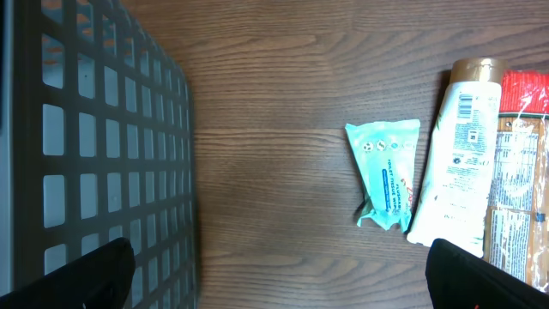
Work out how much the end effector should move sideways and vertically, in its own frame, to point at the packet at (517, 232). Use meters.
0.252m right and 0.125m down
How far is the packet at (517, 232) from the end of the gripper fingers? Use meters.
0.320m
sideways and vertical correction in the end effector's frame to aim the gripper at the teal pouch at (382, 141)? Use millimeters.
121mm right and 52mm down
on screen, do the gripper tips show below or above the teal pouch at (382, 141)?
below
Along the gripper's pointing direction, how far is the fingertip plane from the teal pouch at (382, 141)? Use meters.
0.220m
